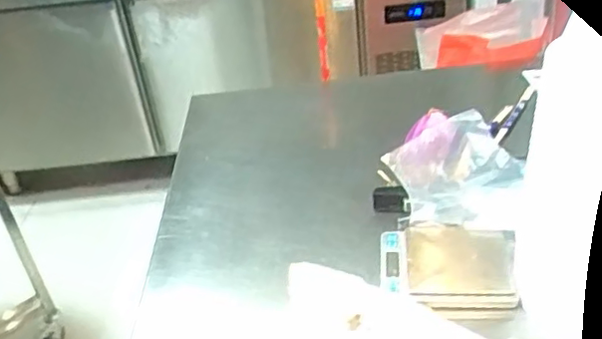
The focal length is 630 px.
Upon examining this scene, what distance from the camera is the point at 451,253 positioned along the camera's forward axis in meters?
0.638

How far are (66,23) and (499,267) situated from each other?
5.960ft

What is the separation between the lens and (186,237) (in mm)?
748

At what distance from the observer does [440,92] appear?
1.064 m

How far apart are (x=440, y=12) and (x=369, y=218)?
4.458 feet

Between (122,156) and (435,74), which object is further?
(122,156)

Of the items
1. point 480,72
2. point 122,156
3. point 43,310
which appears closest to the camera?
point 480,72

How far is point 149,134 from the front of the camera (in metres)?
2.308

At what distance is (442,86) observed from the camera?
1.063 meters

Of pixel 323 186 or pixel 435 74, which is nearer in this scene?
pixel 323 186

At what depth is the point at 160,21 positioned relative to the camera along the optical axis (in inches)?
78.22

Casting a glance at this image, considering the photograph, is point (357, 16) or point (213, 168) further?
point (357, 16)

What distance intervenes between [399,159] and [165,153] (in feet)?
5.715

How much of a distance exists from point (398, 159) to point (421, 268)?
0.508 feet

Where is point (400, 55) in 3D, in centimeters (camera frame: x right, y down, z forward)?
(31.9, -36.7, 202.8)

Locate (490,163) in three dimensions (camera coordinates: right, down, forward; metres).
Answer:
(0.222, -0.008, 0.738)

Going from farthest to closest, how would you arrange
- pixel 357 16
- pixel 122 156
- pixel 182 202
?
pixel 122 156 > pixel 357 16 > pixel 182 202

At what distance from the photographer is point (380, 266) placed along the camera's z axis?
632 mm

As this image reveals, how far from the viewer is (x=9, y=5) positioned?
2.038m

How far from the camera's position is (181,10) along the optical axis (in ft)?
6.413

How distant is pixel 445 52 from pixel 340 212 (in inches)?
21.63

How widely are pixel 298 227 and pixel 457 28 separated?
28.49 inches

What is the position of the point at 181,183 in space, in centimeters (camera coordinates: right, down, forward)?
(-15.9, 1.9, 83.9)
